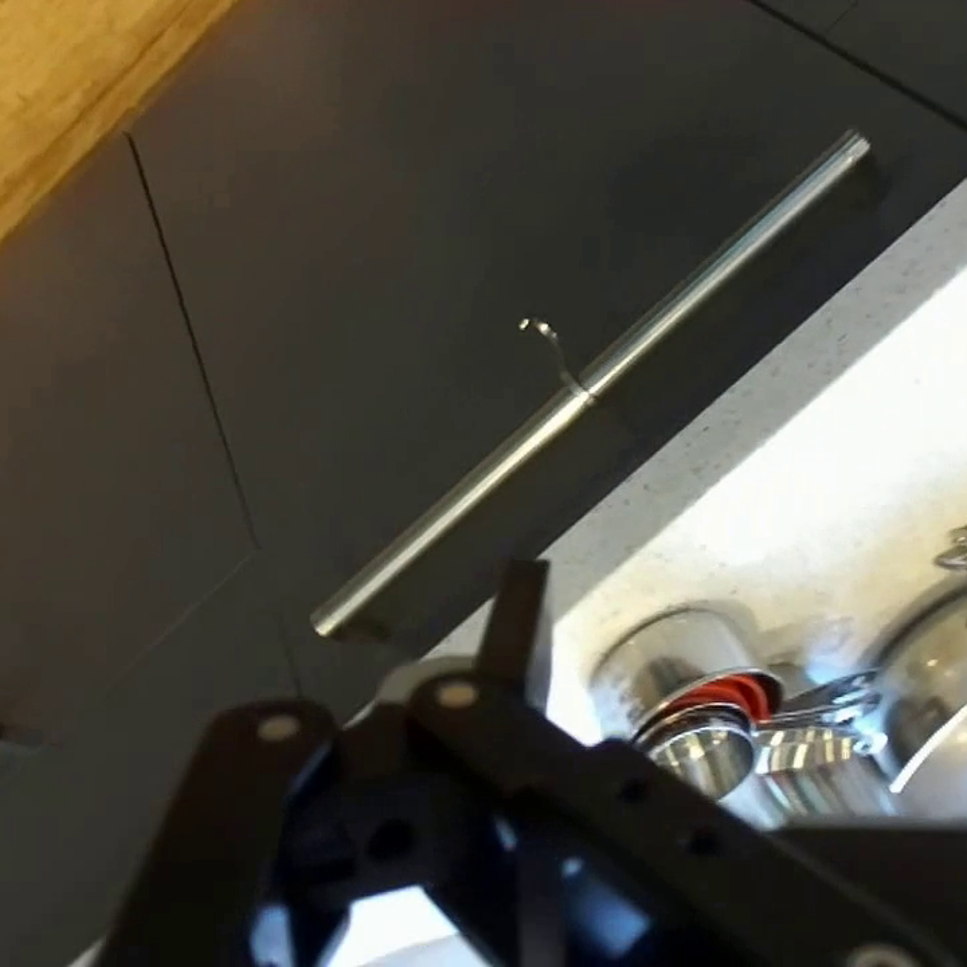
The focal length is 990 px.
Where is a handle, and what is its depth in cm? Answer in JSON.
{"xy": [552, 418], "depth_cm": 48.5}
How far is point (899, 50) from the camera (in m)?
0.489
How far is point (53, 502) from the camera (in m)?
0.752
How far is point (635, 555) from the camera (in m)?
0.421
